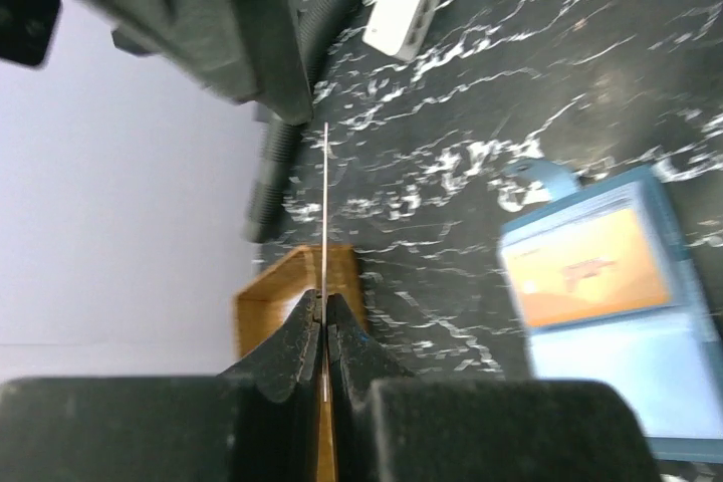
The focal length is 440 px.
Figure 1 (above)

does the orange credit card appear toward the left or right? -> right
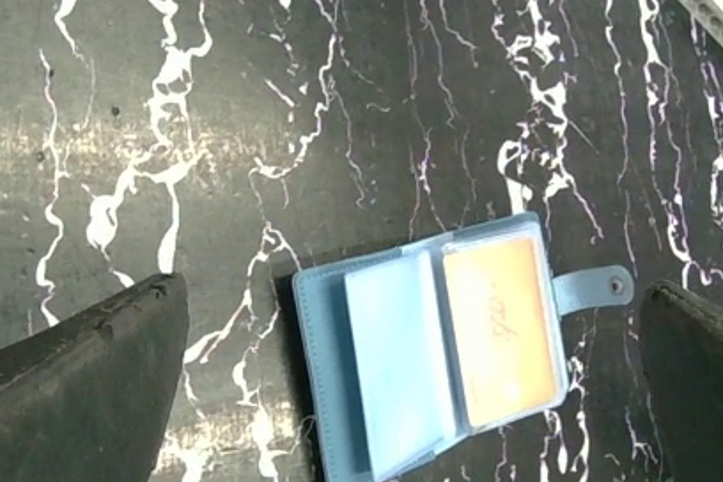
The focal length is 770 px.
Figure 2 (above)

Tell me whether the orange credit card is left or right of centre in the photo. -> right
